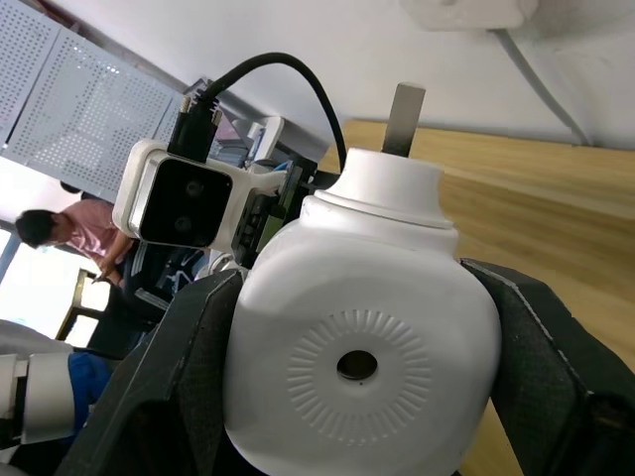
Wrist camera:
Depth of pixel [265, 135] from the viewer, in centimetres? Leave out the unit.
105.6
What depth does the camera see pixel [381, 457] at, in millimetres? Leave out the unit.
82
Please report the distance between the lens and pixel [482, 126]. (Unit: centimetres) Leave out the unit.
43.1
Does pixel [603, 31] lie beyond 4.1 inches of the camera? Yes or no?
Yes.
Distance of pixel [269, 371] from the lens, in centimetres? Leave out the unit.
7.9
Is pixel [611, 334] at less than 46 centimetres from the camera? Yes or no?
Yes.
